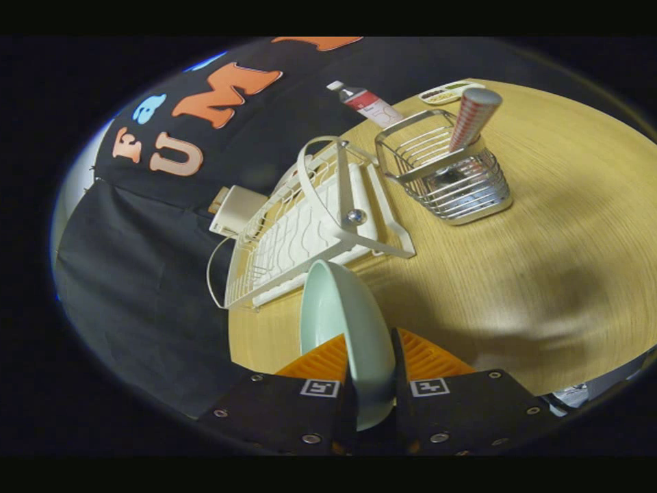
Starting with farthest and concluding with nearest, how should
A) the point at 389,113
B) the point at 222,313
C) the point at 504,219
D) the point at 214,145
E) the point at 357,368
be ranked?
the point at 222,313 → the point at 214,145 → the point at 389,113 → the point at 504,219 → the point at 357,368

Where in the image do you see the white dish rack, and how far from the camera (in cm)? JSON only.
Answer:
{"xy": [307, 226], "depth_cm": 43.1}

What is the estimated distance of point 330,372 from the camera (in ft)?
0.299

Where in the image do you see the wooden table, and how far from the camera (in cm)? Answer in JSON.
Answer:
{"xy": [560, 240], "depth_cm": 10.8}

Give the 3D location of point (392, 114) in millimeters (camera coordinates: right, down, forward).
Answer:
(110, -301, 355)

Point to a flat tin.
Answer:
(452, 91)

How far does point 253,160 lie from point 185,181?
1.182ft

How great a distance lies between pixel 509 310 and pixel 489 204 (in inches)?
4.39

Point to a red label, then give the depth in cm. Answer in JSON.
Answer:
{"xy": [365, 103], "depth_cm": 33.9}

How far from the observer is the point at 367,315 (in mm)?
112

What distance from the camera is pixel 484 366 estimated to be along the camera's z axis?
5.08 inches

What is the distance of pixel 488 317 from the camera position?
14.5 centimetres

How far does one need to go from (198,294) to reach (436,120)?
1207 millimetres

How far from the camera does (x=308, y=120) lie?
0.585 m

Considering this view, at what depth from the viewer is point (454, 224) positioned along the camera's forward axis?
0.203 m

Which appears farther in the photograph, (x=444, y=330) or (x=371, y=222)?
(x=371, y=222)

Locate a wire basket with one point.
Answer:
(449, 174)

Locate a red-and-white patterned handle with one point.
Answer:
(471, 117)

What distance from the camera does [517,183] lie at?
0.155 meters

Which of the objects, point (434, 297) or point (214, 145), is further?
point (214, 145)

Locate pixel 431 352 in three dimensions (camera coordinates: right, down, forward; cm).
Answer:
(5.2, 6.4, 9.7)

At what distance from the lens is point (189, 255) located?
40.10 inches

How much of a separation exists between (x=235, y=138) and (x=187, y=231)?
0.621 metres
